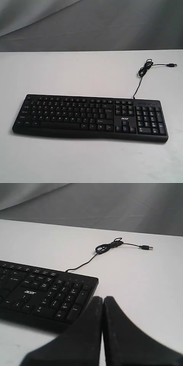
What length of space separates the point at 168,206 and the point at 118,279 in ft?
2.489

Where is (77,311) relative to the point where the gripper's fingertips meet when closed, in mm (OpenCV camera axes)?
(-30, 33, 203)

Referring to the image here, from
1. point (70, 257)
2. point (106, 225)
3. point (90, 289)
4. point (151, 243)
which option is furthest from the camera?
point (106, 225)

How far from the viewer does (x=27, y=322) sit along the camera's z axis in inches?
12.62

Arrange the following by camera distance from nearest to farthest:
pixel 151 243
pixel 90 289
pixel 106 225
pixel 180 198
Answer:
pixel 90 289 → pixel 151 243 → pixel 180 198 → pixel 106 225

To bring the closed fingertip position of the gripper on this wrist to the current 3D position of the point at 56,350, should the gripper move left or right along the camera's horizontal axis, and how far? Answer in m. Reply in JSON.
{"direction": "left", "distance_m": 0.018}

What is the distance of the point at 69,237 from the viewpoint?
0.620 meters

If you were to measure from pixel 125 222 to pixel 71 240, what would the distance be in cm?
59.2

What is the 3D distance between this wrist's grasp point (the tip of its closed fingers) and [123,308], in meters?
0.249

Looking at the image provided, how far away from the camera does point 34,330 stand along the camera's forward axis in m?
0.316

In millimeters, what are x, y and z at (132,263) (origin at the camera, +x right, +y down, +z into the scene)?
(108, -29, 495)

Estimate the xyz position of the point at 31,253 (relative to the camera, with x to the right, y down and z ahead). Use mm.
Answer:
(-167, -60, 532)

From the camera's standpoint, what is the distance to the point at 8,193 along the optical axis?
1.120m

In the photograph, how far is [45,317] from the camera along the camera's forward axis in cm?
31.4

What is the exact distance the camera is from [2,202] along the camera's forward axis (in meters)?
1.162

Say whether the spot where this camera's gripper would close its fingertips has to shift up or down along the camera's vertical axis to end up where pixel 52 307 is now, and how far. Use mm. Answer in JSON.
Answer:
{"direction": "down", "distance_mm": 28}

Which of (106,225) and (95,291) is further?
(106,225)

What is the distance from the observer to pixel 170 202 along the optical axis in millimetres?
980

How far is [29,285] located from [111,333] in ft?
1.096

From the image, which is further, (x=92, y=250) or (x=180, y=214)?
(x=180, y=214)

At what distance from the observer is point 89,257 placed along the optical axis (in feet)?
1.707

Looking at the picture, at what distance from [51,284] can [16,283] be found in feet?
0.224

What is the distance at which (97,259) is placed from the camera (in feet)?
1.677

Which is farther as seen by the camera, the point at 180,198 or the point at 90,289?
the point at 180,198

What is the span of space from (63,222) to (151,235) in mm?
689

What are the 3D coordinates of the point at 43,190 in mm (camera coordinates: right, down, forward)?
(-274, -478, 1077)

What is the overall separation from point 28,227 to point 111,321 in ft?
2.203
